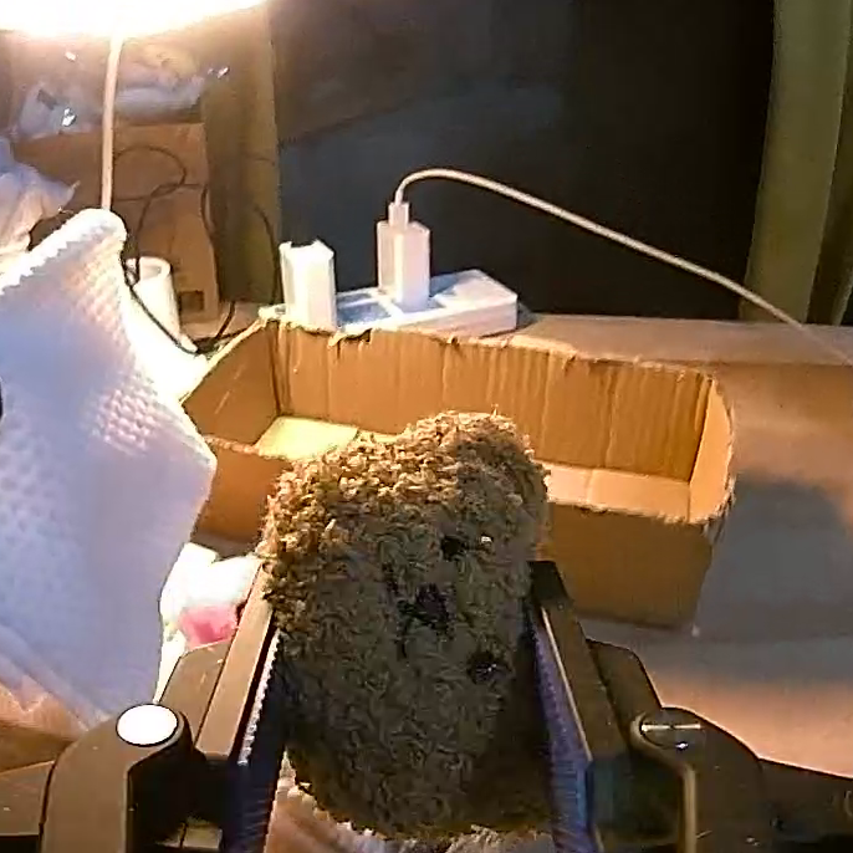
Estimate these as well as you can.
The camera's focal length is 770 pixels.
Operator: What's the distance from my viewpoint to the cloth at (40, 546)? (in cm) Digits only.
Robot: 15.0
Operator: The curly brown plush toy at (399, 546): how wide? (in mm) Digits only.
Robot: 34
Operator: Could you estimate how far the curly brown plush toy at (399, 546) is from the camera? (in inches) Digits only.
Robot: 4.1
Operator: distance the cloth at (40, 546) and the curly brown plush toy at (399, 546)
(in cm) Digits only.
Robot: 9.1
